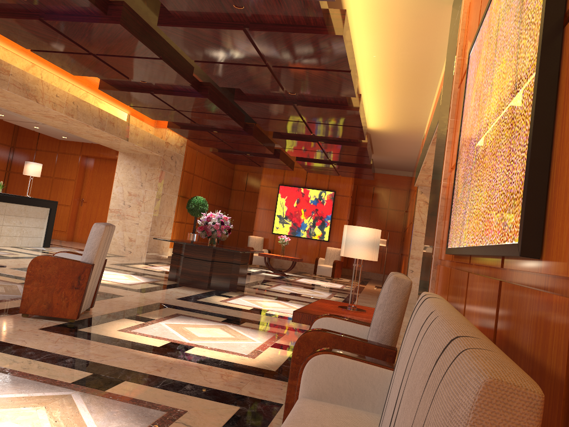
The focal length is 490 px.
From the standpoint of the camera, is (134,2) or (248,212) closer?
(134,2)

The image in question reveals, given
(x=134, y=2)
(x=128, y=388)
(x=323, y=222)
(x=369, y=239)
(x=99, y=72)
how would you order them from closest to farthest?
(x=128, y=388) → (x=369, y=239) → (x=134, y=2) → (x=99, y=72) → (x=323, y=222)

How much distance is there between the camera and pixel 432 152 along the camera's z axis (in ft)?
25.4

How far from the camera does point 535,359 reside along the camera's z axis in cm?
139

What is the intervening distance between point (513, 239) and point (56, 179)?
15.7 m

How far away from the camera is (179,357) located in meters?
4.00

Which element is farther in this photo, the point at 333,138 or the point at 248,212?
the point at 248,212

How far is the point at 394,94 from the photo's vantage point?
9.73 m

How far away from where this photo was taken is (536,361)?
1375 millimetres

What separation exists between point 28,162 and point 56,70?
10.5 ft

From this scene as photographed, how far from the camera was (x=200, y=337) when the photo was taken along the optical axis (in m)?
4.83

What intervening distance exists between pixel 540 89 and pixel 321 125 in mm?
7990

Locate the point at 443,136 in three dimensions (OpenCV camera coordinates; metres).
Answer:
(1.58, -0.57, 4.87)

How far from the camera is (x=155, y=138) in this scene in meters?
12.6

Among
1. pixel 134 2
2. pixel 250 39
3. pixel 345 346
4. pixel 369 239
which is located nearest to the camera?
pixel 345 346

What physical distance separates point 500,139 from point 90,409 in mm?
2500

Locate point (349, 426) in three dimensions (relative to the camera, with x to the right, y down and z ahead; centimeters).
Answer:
(25, 90, 190)

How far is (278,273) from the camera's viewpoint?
13.9m

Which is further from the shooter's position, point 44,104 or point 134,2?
point 44,104

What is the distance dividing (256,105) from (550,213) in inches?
294

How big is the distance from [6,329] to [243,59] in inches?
161

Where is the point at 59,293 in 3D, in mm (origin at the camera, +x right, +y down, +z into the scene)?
(-2102, 935, 4605)

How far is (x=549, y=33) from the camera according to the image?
151cm
